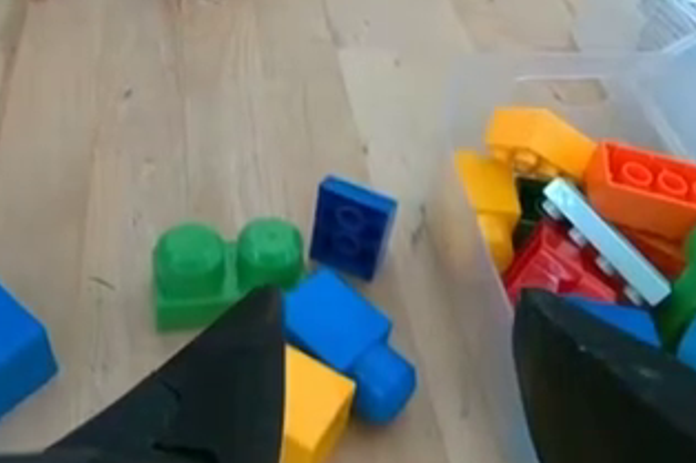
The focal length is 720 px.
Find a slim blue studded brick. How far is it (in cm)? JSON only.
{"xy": [357, 211], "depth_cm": 30.2}
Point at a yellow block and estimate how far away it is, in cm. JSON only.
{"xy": [318, 388], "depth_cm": 25.4}
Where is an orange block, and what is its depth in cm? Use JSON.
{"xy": [657, 193], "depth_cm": 29.8}
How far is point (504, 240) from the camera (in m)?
0.308
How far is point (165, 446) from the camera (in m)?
0.060
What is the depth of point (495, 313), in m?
0.268
